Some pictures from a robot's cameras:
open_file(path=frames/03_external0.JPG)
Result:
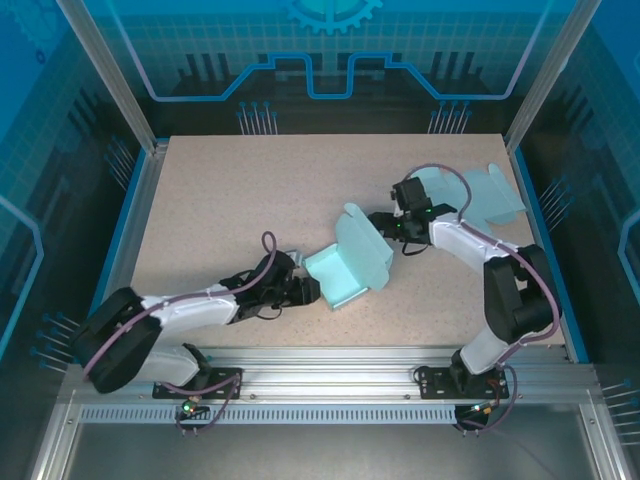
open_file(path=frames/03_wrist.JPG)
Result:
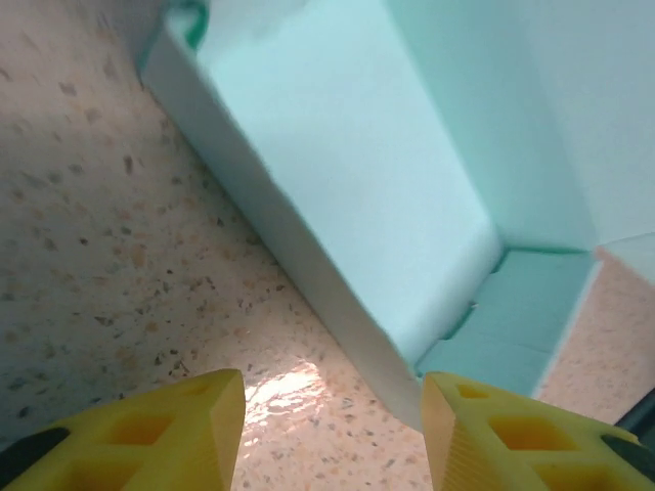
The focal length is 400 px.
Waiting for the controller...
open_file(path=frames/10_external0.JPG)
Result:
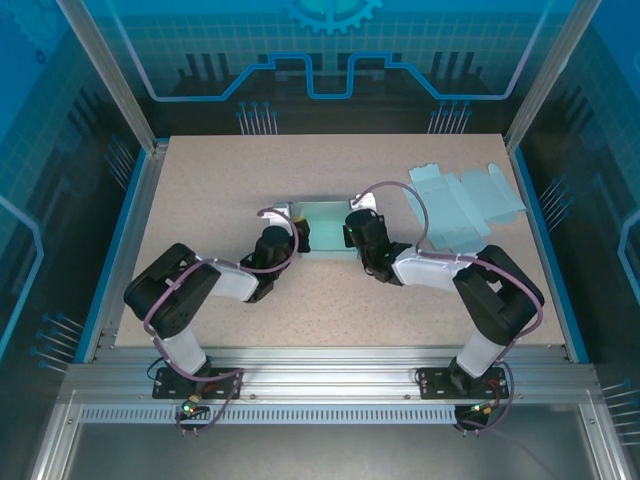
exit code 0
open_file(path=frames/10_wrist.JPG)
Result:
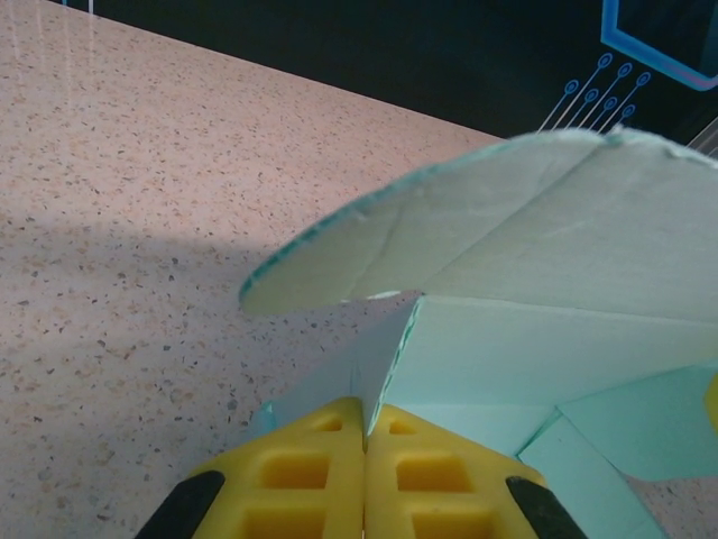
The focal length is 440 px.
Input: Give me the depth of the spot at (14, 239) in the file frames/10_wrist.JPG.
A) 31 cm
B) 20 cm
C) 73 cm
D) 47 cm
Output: B)
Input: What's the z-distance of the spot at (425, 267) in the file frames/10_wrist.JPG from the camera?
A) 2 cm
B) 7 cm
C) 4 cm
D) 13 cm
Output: B)
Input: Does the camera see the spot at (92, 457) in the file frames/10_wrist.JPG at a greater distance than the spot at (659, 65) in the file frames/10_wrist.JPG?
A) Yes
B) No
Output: B)
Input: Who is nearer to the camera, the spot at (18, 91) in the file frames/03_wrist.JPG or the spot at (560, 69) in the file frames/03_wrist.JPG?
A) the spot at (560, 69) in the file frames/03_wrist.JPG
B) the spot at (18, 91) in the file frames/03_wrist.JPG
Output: B)
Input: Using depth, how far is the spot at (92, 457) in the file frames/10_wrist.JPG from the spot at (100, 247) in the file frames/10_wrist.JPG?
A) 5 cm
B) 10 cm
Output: B)
